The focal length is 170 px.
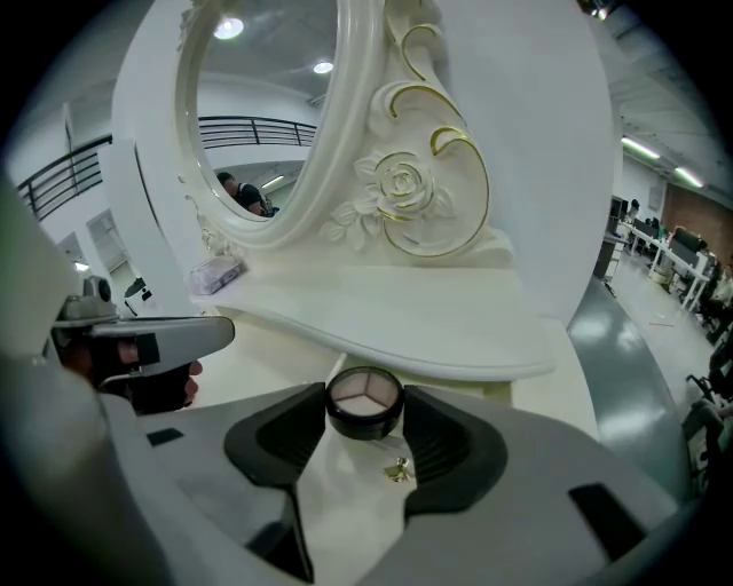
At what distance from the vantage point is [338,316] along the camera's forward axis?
161mm

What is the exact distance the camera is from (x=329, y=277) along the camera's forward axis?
0.795 feet

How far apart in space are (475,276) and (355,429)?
0.587 feet

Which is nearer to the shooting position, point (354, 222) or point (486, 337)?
point (486, 337)

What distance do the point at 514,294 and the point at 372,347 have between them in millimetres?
140

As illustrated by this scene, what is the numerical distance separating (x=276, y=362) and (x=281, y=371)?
0.077 ft

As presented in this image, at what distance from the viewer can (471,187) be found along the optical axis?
13.0 cm

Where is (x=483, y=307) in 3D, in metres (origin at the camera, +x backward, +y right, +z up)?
(-0.130, 0.099, -0.005)

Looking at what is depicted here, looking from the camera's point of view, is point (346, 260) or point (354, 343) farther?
point (346, 260)

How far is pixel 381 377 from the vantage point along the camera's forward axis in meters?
0.108

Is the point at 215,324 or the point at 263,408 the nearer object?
the point at 263,408

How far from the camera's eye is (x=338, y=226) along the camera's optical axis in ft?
0.714

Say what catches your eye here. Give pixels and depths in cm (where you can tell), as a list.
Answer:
- round black compact [364, 396]: 10.0 cm
- small gold knob [399, 468]

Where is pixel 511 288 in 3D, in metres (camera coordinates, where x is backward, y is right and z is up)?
(-0.140, 0.141, 0.012)

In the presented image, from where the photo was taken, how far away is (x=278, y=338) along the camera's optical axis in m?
0.292

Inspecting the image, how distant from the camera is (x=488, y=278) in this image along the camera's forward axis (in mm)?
159

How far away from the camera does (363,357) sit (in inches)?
5.05

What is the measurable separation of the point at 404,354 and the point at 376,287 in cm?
9.5
